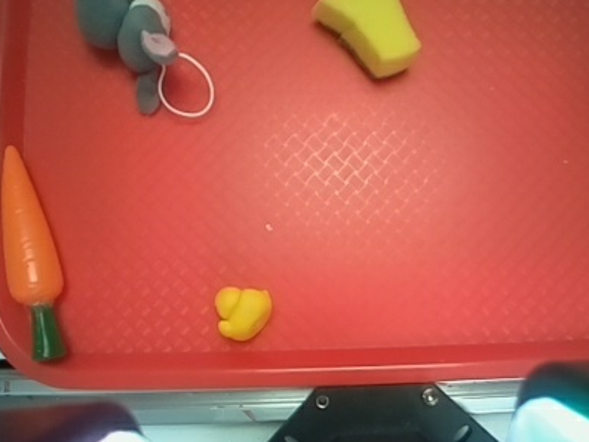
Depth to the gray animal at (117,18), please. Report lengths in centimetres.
28.2 cm

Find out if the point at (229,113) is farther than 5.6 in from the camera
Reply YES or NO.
YES

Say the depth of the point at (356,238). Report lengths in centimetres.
28.6 cm

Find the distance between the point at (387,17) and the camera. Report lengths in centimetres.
27.5 cm

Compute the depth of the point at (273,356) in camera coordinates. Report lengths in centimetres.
27.6 cm

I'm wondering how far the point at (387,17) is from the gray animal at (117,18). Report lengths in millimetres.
150 mm

